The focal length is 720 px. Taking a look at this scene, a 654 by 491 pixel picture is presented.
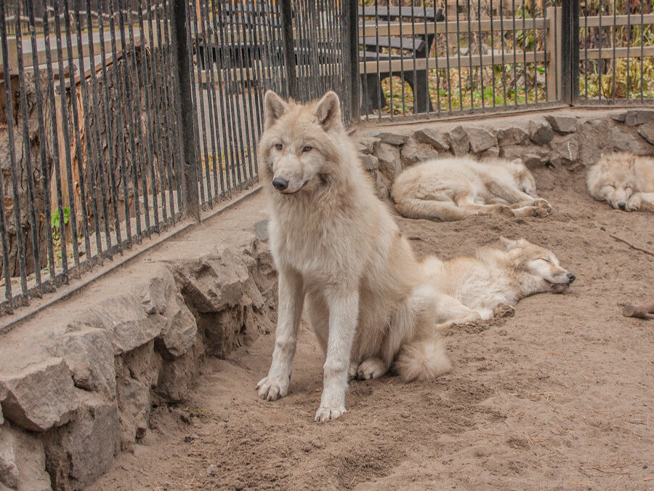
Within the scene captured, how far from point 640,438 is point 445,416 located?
103 centimetres

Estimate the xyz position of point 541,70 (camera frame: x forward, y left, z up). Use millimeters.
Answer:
(16191, -4830, 3937)

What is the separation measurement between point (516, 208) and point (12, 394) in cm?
743

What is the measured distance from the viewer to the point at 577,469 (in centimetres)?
341

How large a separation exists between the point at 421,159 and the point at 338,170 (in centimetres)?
554

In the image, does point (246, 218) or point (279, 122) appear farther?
point (246, 218)

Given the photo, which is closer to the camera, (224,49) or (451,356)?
(451,356)

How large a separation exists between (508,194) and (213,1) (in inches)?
190

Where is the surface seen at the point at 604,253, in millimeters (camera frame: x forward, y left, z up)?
(7749, -3004, -87)

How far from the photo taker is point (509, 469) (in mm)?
3404

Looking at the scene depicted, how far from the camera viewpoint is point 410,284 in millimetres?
5021

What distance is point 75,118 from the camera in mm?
4233

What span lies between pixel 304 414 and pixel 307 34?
5438mm

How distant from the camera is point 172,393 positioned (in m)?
4.34

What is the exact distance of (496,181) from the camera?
9524mm

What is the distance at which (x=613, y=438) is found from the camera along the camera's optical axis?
3.72 metres

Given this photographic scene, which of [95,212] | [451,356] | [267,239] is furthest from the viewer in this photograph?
[267,239]

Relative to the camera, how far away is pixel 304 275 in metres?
4.59

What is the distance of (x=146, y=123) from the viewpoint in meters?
5.22

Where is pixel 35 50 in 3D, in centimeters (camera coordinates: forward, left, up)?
(382, 151, 101)

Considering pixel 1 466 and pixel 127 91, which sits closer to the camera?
pixel 1 466

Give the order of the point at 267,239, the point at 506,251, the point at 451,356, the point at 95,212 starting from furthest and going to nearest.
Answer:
the point at 506,251 > the point at 267,239 > the point at 451,356 > the point at 95,212

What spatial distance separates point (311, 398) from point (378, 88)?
6.95 meters
